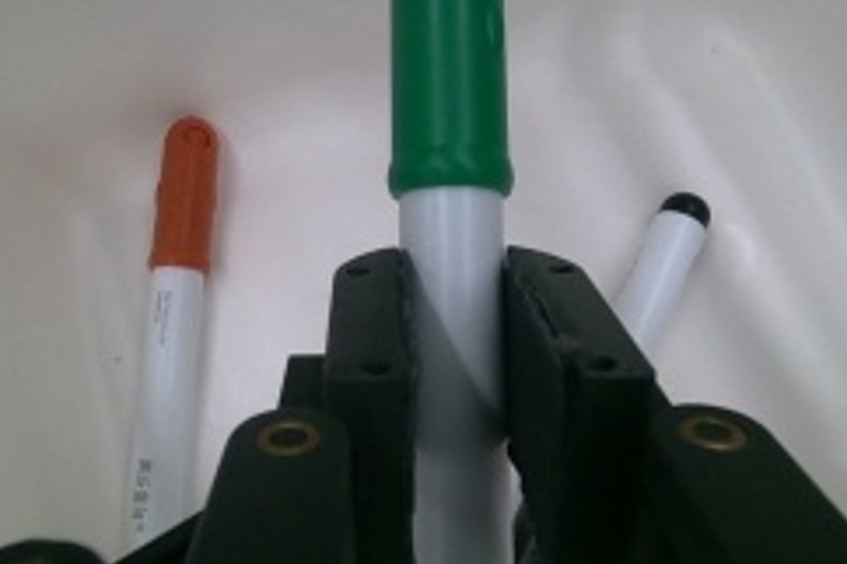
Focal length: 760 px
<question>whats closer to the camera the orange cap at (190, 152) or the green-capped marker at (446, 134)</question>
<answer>green-capped marker</answer>
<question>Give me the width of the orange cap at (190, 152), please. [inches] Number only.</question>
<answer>0.6</answer>
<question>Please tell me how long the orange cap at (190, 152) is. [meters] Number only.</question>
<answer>0.042</answer>
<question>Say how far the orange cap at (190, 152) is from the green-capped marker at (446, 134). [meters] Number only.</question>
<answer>0.138</answer>
